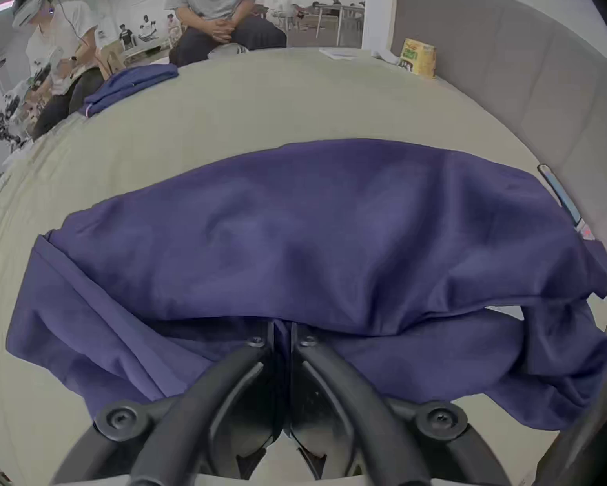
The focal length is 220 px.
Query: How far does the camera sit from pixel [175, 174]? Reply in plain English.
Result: Pixel [175, 174] sits 21.5cm from the camera.
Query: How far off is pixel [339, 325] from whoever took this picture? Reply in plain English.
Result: From the viewpoint of this photo, pixel [339, 325] is 12.4cm away.
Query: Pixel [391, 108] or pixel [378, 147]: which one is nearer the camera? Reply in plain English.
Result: Looking at pixel [391, 108] and pixel [378, 147], what sits nearer the lens is pixel [378, 147].
